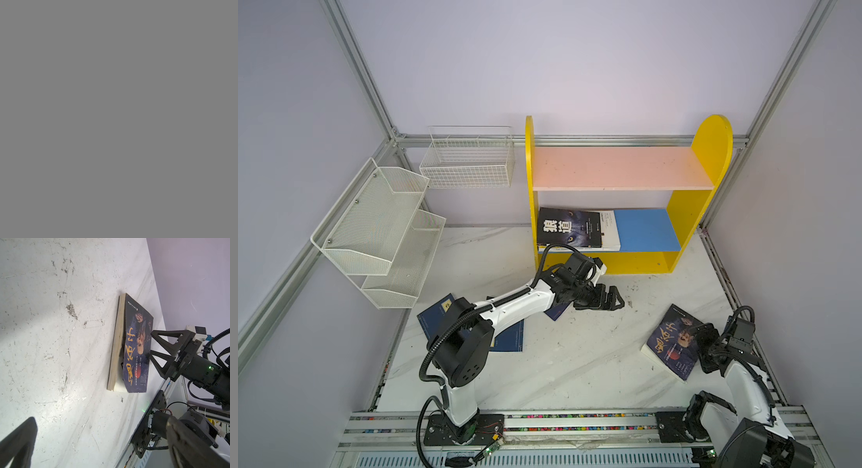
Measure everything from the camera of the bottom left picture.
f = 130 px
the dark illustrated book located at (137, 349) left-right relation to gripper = right
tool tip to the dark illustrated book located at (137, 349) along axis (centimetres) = 23
